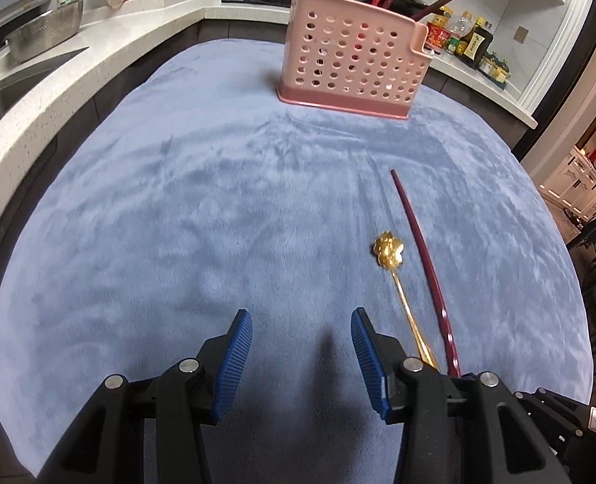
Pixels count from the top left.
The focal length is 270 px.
**How far is the spot at <324, 98> from me, looking through this camera? Measure in cm. Return JSON.**
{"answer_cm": 29.1}

**How far is the spot at <356, 334> from me, looking through this camera? Measure in cm. Return JSON.**
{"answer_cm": 11.2}

**How far is the spot at <89, 172> from me, looking through this camera? Measure in cm. Return JSON.**
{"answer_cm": 17.8}

